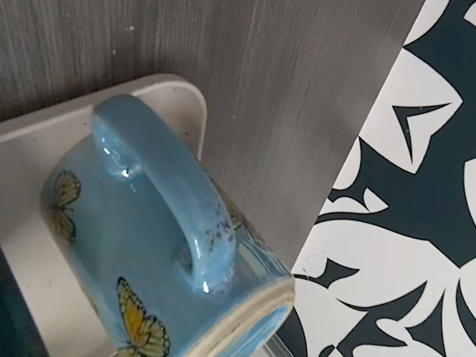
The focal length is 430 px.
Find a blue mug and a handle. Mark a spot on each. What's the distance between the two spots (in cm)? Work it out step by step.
Blue mug: at (189, 288), depth ≈ 17.4 cm
Handle: at (138, 144), depth ≈ 16.4 cm
Difference in the image plane ≈ 5.7 cm
Depth difference = 17.4 − 16.4 = 1.0 cm
Straight-line distance = √(difference in the image plane² + depth difference²) = √(5.7² + 1.0²) = 5.8 cm
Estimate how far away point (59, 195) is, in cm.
21.0
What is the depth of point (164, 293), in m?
0.176
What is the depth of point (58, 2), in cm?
16.4
